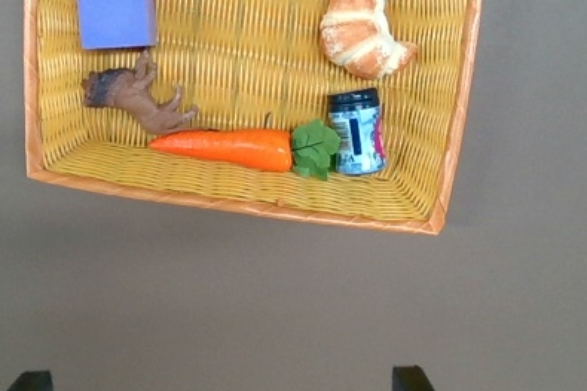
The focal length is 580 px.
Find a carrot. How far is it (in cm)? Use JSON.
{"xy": [262, 149], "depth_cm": 54.3}
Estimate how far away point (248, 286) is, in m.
0.599
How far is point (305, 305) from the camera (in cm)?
60.1
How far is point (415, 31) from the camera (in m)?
0.548
